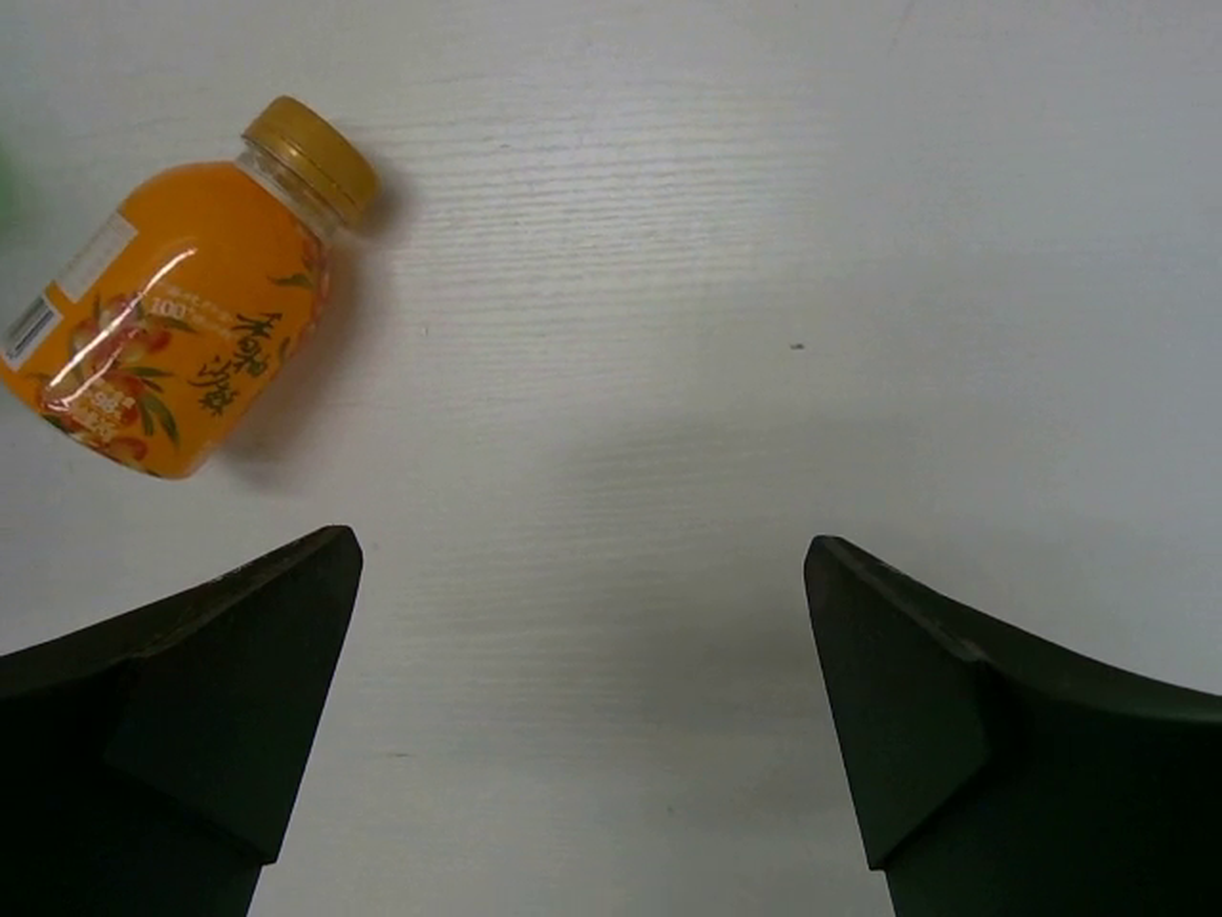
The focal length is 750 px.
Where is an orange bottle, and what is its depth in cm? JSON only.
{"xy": [149, 344], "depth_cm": 20.8}
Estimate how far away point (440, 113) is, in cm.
25.7
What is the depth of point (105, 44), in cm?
26.9
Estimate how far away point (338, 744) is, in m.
0.291
